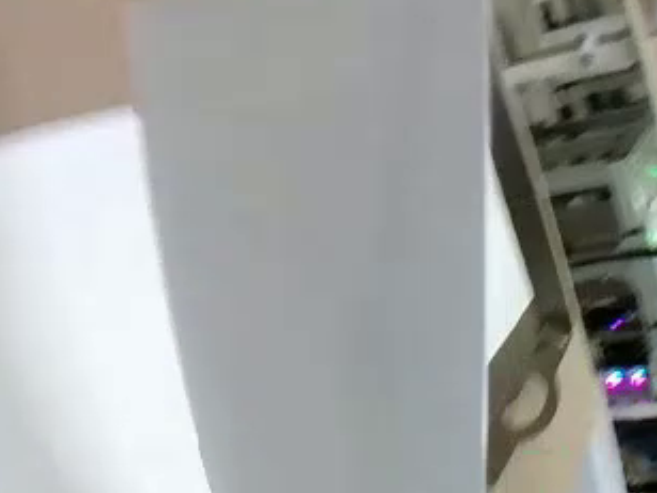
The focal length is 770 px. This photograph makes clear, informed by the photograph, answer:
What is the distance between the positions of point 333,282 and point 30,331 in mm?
188

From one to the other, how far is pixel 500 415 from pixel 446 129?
1.746 feet

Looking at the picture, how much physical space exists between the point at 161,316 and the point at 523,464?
17.35 inches

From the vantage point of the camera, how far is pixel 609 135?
92.01 inches

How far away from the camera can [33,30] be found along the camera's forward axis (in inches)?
12.79

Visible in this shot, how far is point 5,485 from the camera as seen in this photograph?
275 mm

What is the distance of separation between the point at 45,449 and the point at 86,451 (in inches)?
0.83

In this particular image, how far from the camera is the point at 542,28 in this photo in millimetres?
3583

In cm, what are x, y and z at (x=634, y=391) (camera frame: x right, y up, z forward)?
(100.3, -46.7, 235.6)

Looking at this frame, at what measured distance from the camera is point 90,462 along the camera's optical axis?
0.311 meters

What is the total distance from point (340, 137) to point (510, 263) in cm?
56.9

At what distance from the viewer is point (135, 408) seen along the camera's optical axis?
1.107 ft

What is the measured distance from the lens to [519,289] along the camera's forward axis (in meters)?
0.707

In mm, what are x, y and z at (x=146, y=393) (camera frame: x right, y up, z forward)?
(-85, -66, 344)

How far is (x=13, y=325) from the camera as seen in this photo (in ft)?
0.968

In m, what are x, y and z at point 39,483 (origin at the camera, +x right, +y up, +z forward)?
(-0.120, -0.092, 0.288)

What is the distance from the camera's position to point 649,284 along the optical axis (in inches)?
85.21
